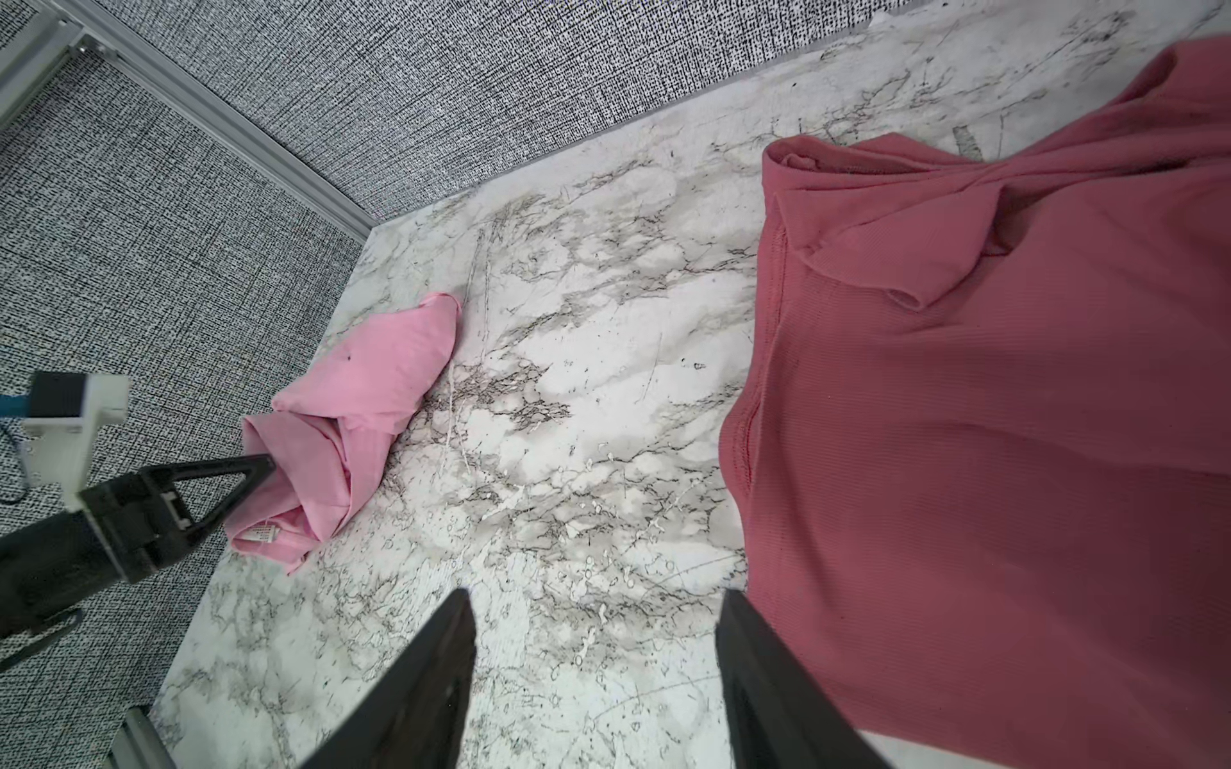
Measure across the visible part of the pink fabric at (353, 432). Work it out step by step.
True size ≈ 12.3 cm
Edges: (304, 376), (383, 467)
Apparent size = sqrt((383 - 304)^2 + (467 - 376)^2) = 121 px
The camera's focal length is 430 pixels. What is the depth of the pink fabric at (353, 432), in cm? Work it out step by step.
Distance = focal length * true size / apparent size = 430 * 12.3 / 121 = 43.7 cm
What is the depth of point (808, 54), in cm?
37.1
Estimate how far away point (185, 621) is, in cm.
60.8
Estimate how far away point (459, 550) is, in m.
0.36
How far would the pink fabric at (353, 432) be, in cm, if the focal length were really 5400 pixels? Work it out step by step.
Distance = focal length * true size / apparent size = 5400 * 12.3 / 121 = 548.9 cm
